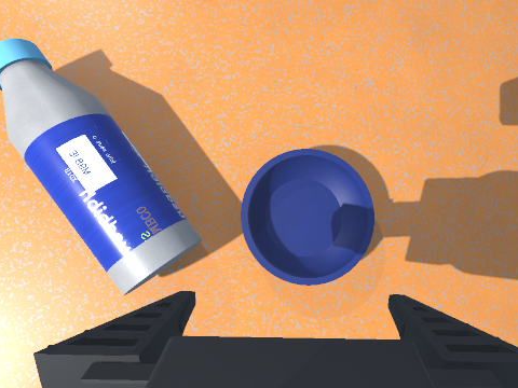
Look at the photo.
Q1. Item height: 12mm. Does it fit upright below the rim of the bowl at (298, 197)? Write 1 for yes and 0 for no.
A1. 1

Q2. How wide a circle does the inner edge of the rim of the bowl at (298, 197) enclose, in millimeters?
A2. ~78mm

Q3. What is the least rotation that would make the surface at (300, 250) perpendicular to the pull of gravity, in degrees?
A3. ~1°

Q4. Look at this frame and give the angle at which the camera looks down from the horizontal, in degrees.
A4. ~81°

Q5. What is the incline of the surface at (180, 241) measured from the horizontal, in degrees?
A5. ~43°

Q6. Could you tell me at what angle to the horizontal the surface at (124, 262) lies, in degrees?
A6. ~24°

